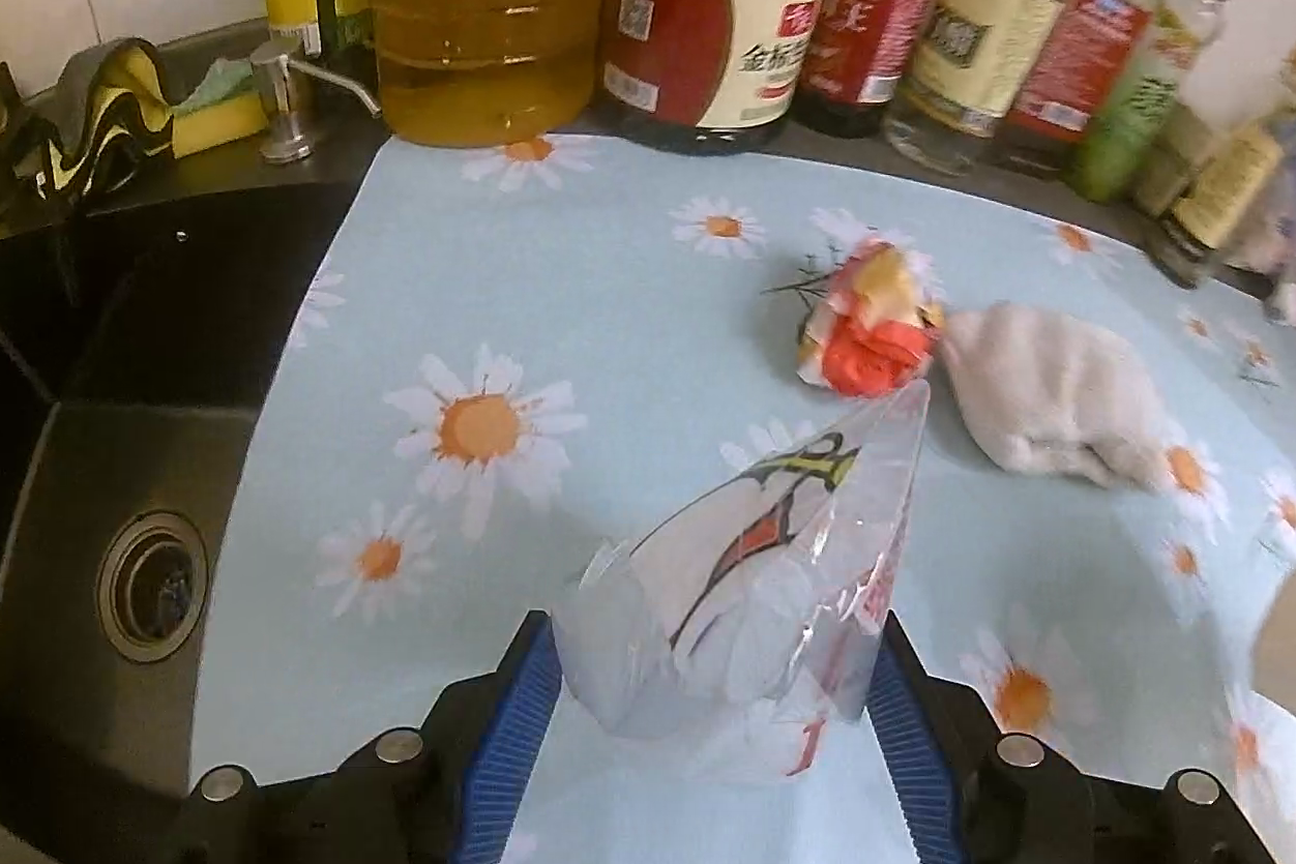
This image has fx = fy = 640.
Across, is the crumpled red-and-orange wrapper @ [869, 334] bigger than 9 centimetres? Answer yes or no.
No
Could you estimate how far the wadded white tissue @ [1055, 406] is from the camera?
19.4 centimetres
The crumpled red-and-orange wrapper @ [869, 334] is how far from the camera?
19.2 centimetres
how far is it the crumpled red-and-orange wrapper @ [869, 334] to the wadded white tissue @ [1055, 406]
7.0 centimetres
